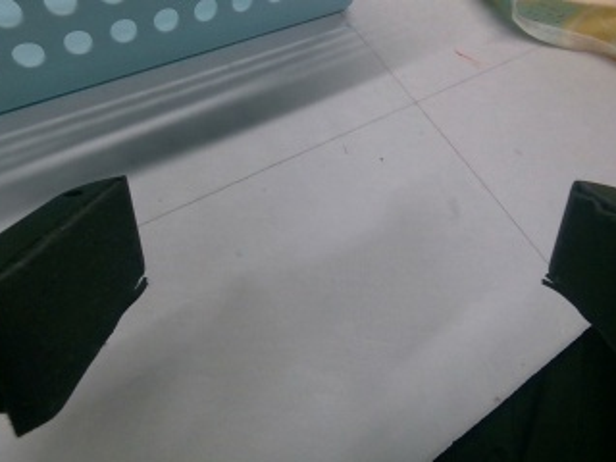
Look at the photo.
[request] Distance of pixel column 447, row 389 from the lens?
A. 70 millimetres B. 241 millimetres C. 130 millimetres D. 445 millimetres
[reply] C
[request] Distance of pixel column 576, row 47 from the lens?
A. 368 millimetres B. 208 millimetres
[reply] B
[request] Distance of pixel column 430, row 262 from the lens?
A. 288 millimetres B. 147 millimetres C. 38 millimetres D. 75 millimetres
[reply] B
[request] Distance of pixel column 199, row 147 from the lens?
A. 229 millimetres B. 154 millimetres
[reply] B
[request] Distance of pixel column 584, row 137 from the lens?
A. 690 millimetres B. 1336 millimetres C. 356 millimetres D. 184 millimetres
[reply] D
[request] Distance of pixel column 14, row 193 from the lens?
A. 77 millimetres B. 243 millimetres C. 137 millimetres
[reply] C
